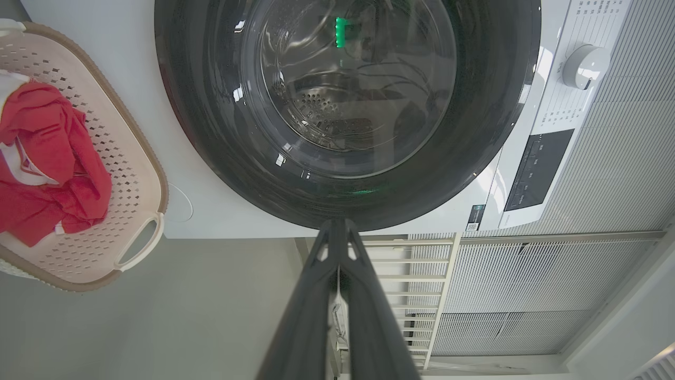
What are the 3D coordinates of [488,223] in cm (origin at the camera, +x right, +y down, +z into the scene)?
(30.7, 4.6, 51.5)

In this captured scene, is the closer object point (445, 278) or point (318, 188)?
point (318, 188)

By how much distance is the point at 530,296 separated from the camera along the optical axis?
6.352 ft

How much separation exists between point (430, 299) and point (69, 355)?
203.4 centimetres

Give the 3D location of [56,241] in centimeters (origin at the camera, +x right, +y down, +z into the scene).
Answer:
(-45.7, 6.6, 39.0)

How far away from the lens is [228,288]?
986mm

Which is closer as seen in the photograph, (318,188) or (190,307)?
(318,188)

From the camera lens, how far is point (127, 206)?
459 millimetres

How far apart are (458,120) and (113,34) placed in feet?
1.87

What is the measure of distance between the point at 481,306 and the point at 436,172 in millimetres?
2088

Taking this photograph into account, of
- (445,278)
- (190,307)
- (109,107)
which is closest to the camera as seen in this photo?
(109,107)

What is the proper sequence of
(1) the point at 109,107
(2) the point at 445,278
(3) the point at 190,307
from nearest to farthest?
1. (1) the point at 109,107
2. (3) the point at 190,307
3. (2) the point at 445,278

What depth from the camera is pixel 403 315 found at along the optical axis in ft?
6.95

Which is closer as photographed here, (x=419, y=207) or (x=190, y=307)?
(x=419, y=207)

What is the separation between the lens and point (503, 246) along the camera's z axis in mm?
1739

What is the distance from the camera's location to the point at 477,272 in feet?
6.11

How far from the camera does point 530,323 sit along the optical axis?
208.5 cm

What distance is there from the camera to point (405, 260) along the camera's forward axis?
183.9 centimetres

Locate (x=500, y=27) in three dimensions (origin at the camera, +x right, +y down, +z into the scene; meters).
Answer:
(0.201, -0.215, 0.305)

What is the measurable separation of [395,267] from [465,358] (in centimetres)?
134.2

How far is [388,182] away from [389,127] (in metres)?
0.10

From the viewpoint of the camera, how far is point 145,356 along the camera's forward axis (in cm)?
59.8

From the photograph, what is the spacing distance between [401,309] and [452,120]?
198.6 cm
